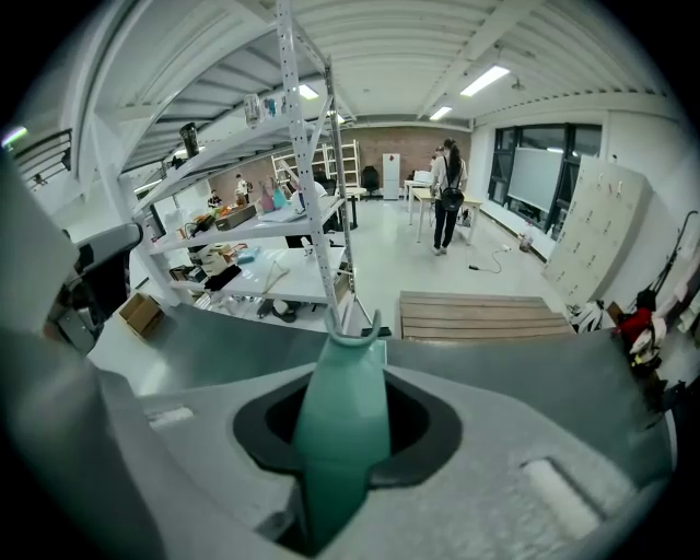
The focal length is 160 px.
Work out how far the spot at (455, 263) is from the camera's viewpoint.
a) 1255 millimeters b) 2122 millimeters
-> b) 2122 millimeters
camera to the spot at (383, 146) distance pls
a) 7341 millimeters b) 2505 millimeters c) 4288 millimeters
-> c) 4288 millimeters
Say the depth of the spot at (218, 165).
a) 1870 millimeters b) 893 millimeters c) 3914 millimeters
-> b) 893 millimeters
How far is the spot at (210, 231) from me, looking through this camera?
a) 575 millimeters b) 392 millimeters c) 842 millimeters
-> c) 842 millimeters
